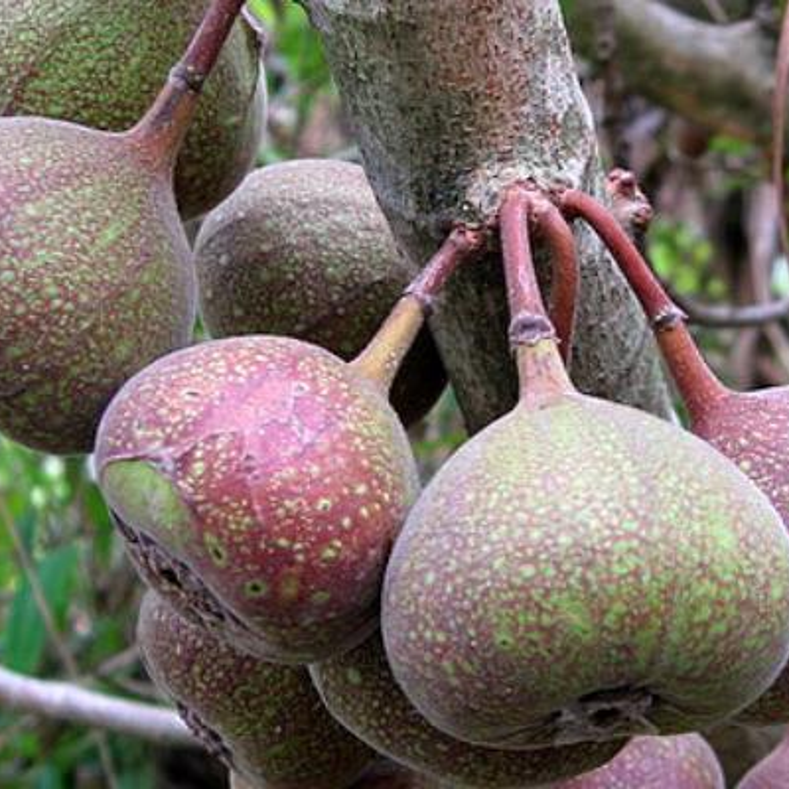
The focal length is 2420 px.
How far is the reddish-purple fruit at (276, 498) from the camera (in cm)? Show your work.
Edges: (264, 334), (264, 658)
Real size ~ 4.1 cm
Apparent size = 658 - 334 = 324 px
Distance from the camera = focal length * real size / apparent size = 2420 * 4.1 / 324 = 30.6 cm
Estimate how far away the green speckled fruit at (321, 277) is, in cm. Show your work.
Edges: (250, 173), (412, 426)
Real size ~ 4.6 cm
Apparent size = sqrt((412 - 250)**2 + (426 - 173)**2) = 300 px
Distance from the camera = focal length * real size / apparent size = 2420 * 4.6 / 300 = 37.1 cm
